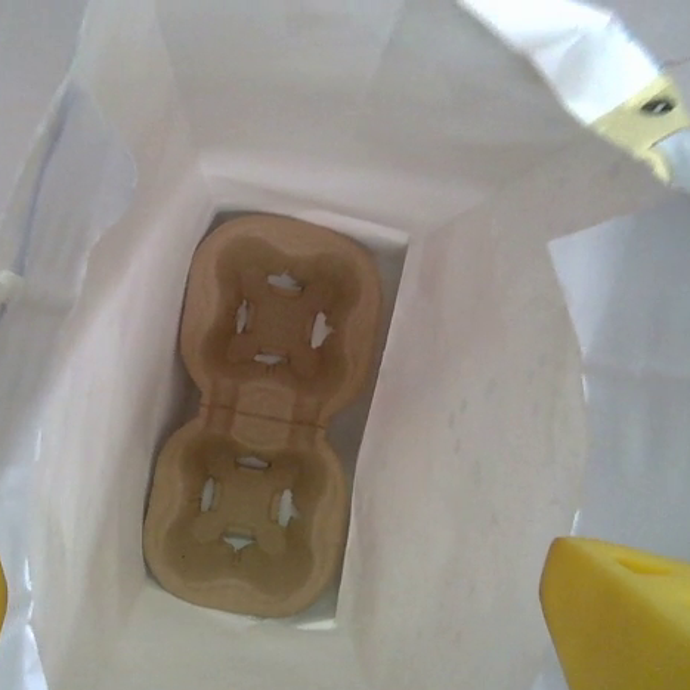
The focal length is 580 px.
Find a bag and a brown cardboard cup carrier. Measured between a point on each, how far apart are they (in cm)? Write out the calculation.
Bag: at (483, 445), depth ≈ 20.4 cm
Brown cardboard cup carrier: at (254, 445), depth ≈ 31.9 cm
Difference across the image ≈ 8.4 cm
Depth difference = 31.9 − 20.4 = 11.5 cm
Total distance = √(difference across the image² + depth difference²) = √(8.4² + 11.5²) = 14.2 cm
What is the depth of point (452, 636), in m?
0.201
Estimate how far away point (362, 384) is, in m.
0.319
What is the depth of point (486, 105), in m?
0.156
